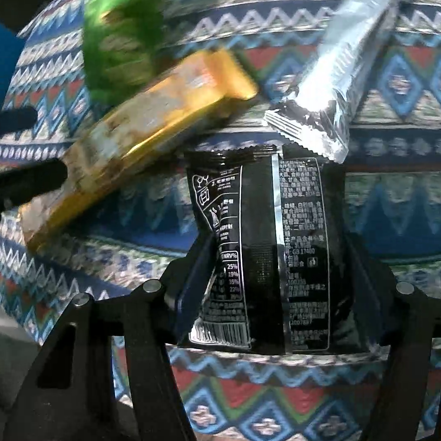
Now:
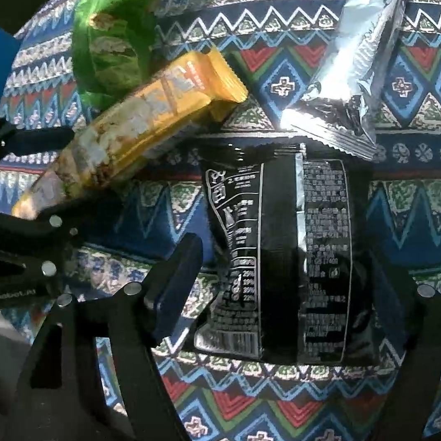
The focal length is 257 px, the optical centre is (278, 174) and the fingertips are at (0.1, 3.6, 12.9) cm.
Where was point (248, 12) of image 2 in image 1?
[253, 13]
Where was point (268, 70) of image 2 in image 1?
[273, 69]
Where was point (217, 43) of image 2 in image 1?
[222, 42]
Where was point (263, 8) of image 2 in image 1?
[268, 9]
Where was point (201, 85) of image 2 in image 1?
[211, 82]
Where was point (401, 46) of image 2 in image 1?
[399, 46]
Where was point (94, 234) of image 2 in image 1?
[102, 227]
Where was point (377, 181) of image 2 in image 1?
[376, 173]
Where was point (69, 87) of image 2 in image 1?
[76, 84]
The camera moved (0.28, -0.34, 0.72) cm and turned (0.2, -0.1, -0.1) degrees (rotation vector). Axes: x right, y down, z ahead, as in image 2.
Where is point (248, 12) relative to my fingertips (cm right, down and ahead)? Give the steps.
Same point in image 1: (253, 13)
Lens distortion: too large to triangulate
Estimated depth ≈ 14.4 cm
Right of the camera ≈ -2.0 cm
Down from the camera ≈ -10.7 cm
From the fingertips = (right, down, depth) - fingertips = (-2.0, -10.7, 14.4) - (0.1, 3.6, 12.9) = (-2.1, -14.3, 1.5) cm
Between the fingers? no
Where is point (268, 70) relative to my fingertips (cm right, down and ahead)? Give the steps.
Same point in image 1: (273, 69)
Lens distortion: small
Corrected for the turn = (273, 69) rotated by (-0.2, 0.1, 0.1) degrees = (274, 70)
Shift in x = 274 - 268 = 6 px, too small to triangulate
Estimated depth ≈ 13.7 cm
Right of the camera ≈ -0.6 cm
Down from the camera ≈ -5.9 cm
From the fingertips = (right, down, depth) - fingertips = (-0.6, -5.9, 13.7) - (0.1, 3.6, 12.9) = (-0.7, -9.5, 0.8) cm
Between the fingers? no
